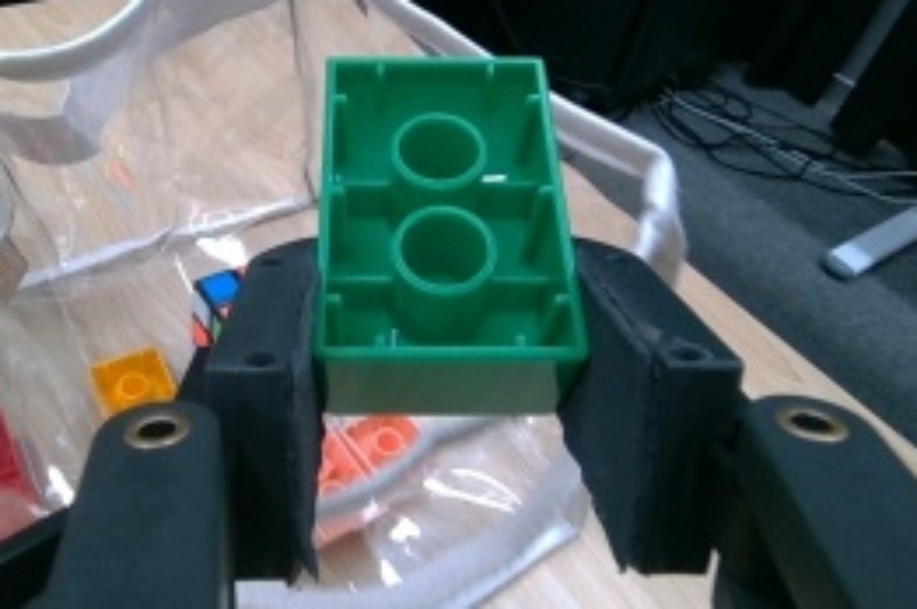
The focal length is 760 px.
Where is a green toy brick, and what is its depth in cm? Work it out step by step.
Location: (442, 236)
Endpoints: (451, 57), (451, 414)
Size in pixels = 414 - 57 = 357 px
True size ≈ 4.7 cm
Depth = focal length × true size / size in pixels = 760 × 4.7 / 357 = 10.0 cm
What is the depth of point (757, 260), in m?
1.482
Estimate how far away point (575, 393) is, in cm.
8.9
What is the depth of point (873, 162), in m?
1.802
